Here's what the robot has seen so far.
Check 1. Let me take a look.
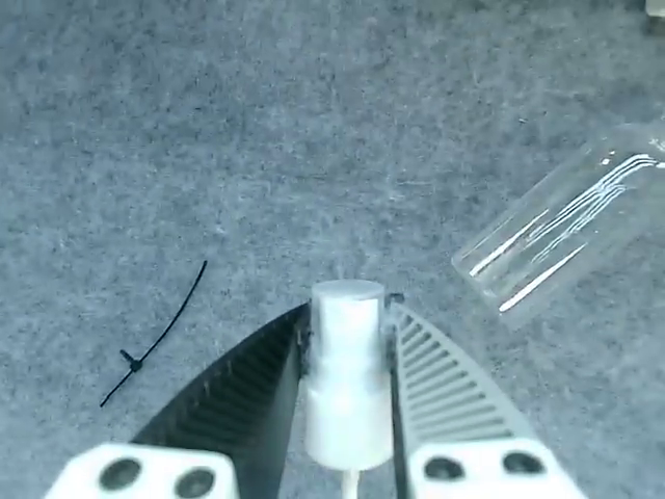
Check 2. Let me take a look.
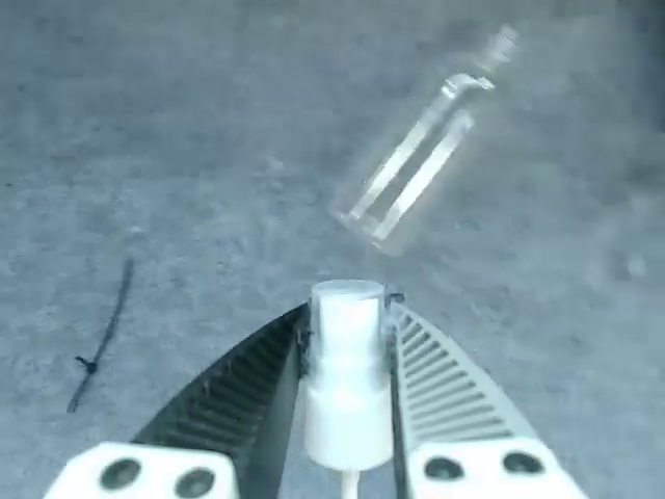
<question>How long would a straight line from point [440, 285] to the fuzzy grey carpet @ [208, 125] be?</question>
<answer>15.0 cm.</answer>
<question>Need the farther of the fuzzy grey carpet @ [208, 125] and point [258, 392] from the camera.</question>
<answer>The fuzzy grey carpet @ [208, 125].</answer>
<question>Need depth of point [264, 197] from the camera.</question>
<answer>25.2 cm.</answer>
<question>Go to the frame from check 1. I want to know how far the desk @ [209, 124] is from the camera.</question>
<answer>23.0 cm.</answer>
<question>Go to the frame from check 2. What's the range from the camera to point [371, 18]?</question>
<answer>23.0 cm.</answer>
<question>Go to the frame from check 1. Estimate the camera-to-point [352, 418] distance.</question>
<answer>12.0 cm.</answer>
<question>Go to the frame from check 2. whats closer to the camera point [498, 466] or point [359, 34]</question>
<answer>Point [498, 466].</answer>
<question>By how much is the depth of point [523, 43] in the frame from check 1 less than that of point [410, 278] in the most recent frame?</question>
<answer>4.4 cm.</answer>
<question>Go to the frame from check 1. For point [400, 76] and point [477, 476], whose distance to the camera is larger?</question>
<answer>Point [400, 76].</answer>
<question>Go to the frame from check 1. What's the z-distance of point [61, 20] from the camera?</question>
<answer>22.9 cm.</answer>
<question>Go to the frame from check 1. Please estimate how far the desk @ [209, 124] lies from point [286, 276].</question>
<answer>8.3 cm.</answer>
